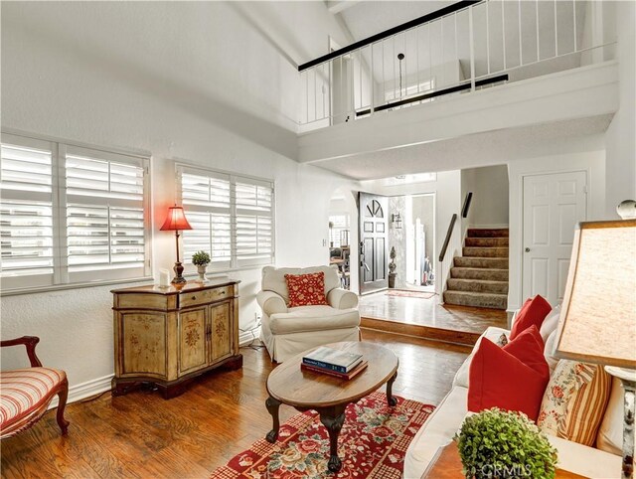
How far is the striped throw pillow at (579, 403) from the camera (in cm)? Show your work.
Edges: (586, 363), (564, 439)
Real size ≈ 27.6 cm
Size in pixels = sqrt((586 - 564)^2 + (439 - 363)^2) = 79 px
Focal length ≈ 330 px
Distance from the camera = focal length * real size / size in pixels = 330 * 27.6 / 79 = 115.3 cm
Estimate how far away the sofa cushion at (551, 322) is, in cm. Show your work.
Edges: (560, 305), (542, 339)
Real size ≈ 22.5 cm
Size in pixels = sqrt((560 - 542)^2 + (339 - 305)^2) = 38 px
Distance from the camera = focal length * real size / size in pixels = 330 * 22.5 / 38 = 195.4 cm
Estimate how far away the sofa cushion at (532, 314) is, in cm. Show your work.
Edges: (538, 294), (511, 340)
Real size ≈ 34.7 cm
Size in pixels = sqrt((538 - 511)^2 + (340 - 294)^2) = 53 px
Distance from the camera = focal length * real size / size in pixels = 330 * 34.7 / 53 = 216.1 cm
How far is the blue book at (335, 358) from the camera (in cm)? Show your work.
Edges: (303, 355), (356, 366)
Real size ≈ 34.7 cm
Size in pixels = sqrt((356 - 303)^2 + (366 - 355)^2) = 54 px
Distance from the camera = focal length * real size / size in pixels = 330 * 34.7 / 54 = 212.1 cm
